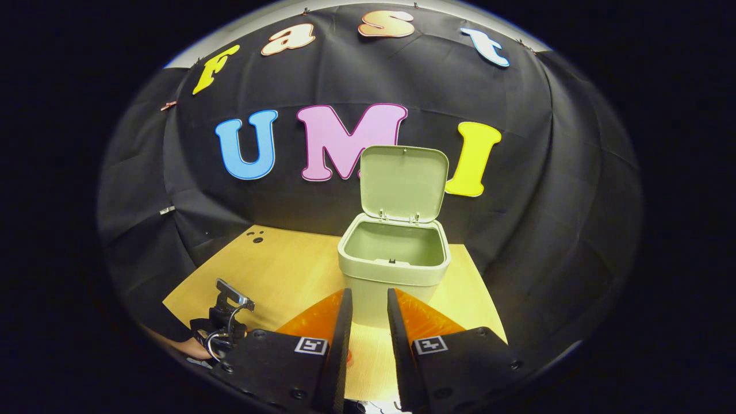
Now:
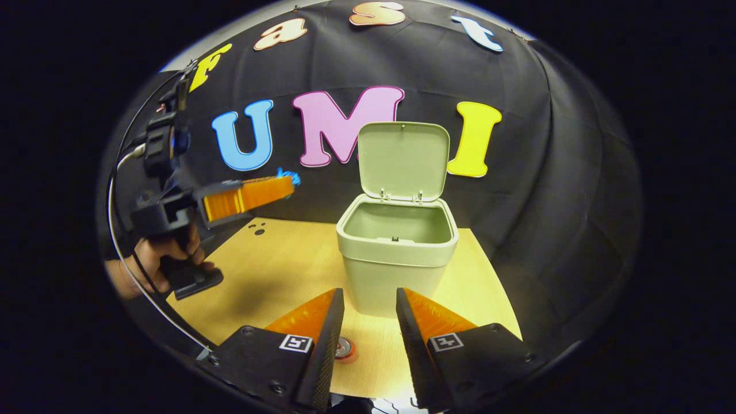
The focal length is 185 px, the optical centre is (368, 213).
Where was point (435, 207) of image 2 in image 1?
[430, 229]
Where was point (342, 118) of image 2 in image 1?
[346, 135]
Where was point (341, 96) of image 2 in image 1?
[345, 112]
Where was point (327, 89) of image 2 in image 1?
[332, 104]
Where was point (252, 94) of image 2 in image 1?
[257, 102]
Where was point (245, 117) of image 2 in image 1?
[249, 125]
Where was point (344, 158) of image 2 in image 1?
[345, 175]
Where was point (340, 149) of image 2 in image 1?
[342, 165]
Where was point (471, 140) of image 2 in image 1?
[469, 160]
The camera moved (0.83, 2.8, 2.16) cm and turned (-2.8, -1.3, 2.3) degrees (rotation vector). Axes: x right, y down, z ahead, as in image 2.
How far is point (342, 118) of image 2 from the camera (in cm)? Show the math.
Same point in image 1: (346, 135)
Lens distortion: too large to triangulate
Depth ≈ 48.4 cm
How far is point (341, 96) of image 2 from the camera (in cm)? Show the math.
Same point in image 1: (345, 112)
Lens distortion: too large to triangulate
Depth ≈ 44.3 cm
